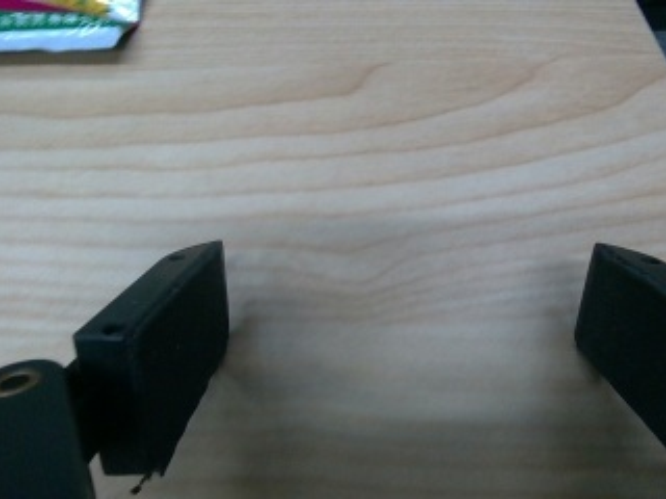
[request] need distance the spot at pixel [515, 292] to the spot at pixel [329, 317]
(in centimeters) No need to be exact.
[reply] 4 cm
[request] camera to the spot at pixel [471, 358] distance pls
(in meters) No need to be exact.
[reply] 0.10 m
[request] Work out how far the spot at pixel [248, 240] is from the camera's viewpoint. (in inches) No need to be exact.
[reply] 5 in
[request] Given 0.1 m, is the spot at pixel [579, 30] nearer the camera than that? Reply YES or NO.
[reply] NO
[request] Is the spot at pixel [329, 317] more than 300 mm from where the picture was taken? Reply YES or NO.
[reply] NO
